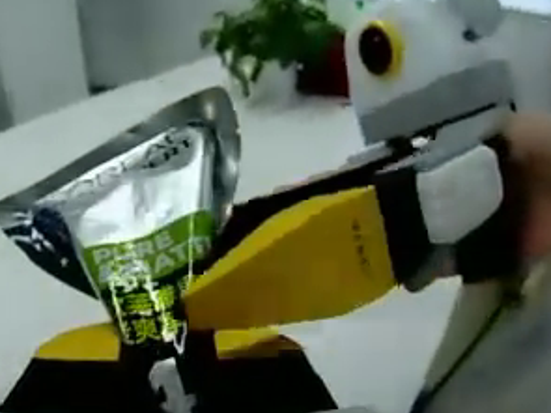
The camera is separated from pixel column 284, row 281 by 0.110 metres.
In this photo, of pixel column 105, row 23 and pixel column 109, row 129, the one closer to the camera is pixel column 109, row 129.
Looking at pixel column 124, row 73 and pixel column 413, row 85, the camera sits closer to pixel column 413, row 85.
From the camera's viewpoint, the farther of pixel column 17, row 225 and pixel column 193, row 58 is pixel column 193, row 58.
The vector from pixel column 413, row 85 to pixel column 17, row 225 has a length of 0.167 metres.
